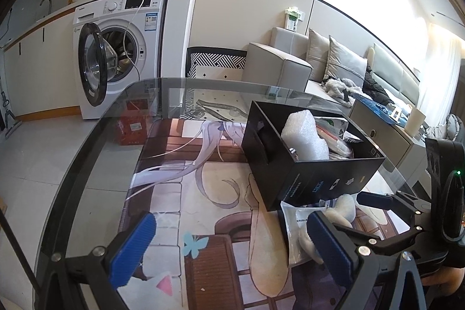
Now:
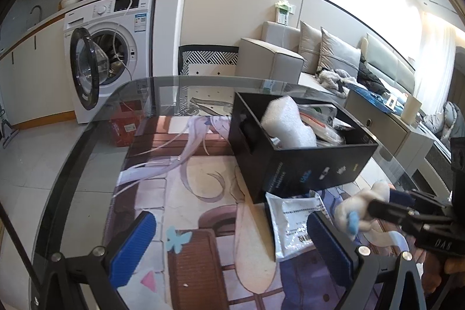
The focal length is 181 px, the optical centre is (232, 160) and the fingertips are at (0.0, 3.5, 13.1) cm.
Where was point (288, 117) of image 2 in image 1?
[307, 130]
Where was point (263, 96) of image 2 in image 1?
[276, 106]
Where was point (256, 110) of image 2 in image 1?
[273, 121]
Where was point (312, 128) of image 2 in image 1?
[326, 141]
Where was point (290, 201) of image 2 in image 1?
[302, 210]
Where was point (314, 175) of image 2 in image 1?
[326, 186]
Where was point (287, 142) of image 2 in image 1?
[304, 154]
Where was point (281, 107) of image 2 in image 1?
[301, 121]
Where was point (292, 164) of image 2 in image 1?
[308, 175]
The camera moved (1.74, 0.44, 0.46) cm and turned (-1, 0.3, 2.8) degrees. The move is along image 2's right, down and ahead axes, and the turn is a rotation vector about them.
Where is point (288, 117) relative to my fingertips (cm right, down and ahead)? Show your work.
In image 1: (307, 130)
Lens distortion: too large to triangulate
Depth ≈ 14.7 cm
Right of the camera ≈ 4.8 cm
Down from the camera ≈ -3.7 cm
From the fingertips = (right, down, depth) − fingertips = (4.8, -3.7, 14.7) − (0.0, 3.5, 13.1) = (4.8, -7.2, 1.6) cm
Between the fingers? no
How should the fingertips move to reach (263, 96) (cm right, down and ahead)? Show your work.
In image 1: (276, 106)
Lens distortion: too large to triangulate
Depth ≈ 23.1 cm
Right of the camera ≈ 4.1 cm
Down from the camera ≈ -8.6 cm
From the fingertips = (right, down, depth) − fingertips = (4.1, -8.6, 23.1) − (0.0, 3.5, 13.1) = (4.1, -12.1, 10.0) cm
Between the fingers? no
